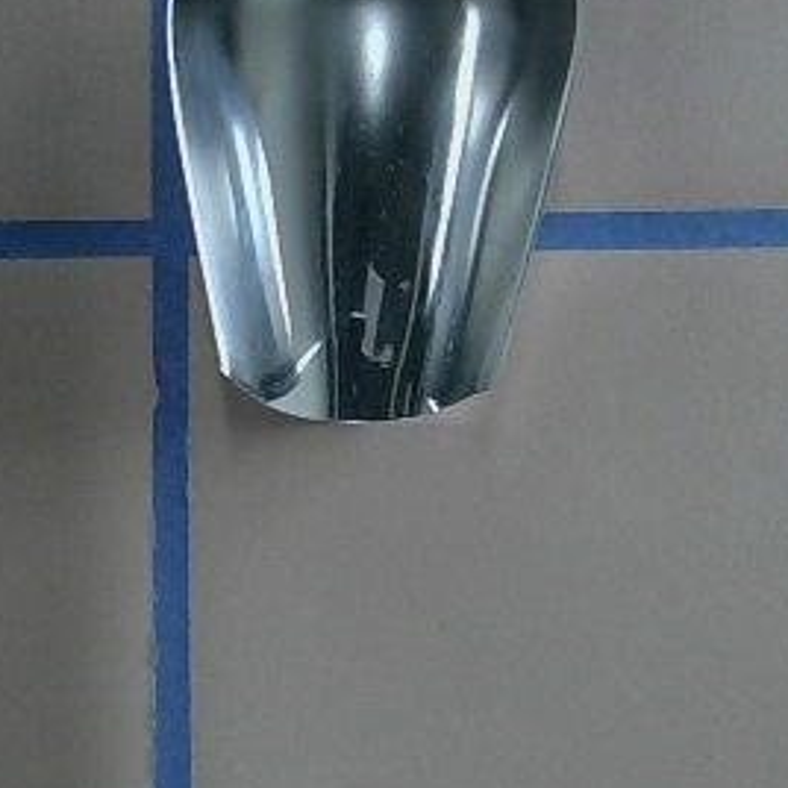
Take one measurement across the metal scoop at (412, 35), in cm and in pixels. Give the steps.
Actual size ≈ 9.6 cm
Opposite edges: (172, 35), (574, 35)
Size in pixels = 574 - 172 = 402 px
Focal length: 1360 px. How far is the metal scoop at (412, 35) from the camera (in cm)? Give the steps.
Depth = focal length * actual size / size in pixels = 1360 * 9.6 / 402 = 32.5 cm
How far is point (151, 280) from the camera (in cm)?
36.3
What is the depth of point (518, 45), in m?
0.322
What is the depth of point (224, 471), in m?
0.362
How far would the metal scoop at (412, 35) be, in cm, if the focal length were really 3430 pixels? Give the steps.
Depth = focal length * actual size / size in pixels = 3430 * 9.6 / 402 = 81.9 cm
